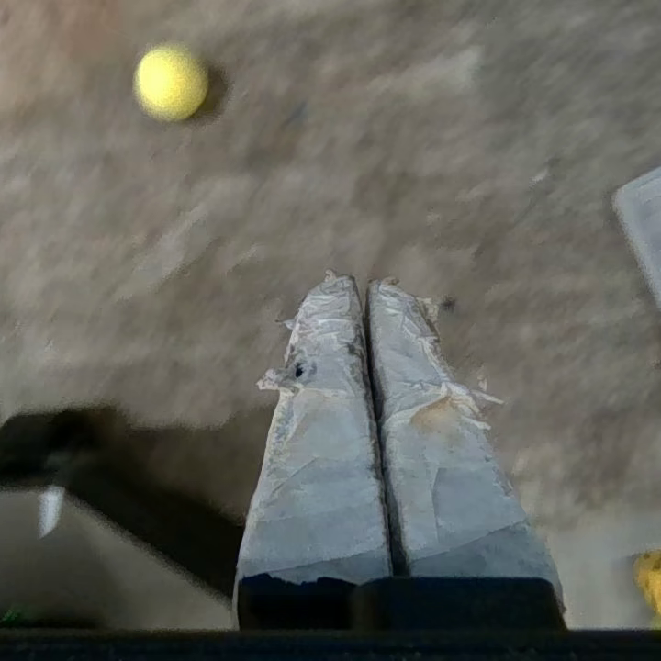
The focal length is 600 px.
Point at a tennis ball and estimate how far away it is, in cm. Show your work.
Position in the image: (170, 83)
Endpoints: (145, 111), (194, 55)
Span in the image = √((194 − 145)² + (111 − 55)²) = 74 px
True span ≈ 7.0 cm
Depth = focal length × true span ÷ span in the image = 600 × 7.0 ÷ 74 = 56.8 cm
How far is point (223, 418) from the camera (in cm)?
64.9
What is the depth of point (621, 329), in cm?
59.1
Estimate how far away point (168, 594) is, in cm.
43.0
